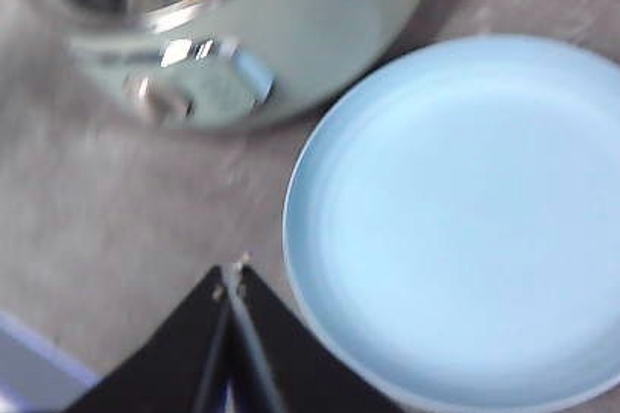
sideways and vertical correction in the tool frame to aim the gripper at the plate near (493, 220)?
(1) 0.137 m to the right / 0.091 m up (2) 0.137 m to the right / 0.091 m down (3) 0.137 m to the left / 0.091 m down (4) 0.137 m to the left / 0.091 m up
(2) 0.137 m to the right / 0.091 m down
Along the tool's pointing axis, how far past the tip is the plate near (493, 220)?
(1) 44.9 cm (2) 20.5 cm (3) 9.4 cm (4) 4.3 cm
(2) 20.5 cm
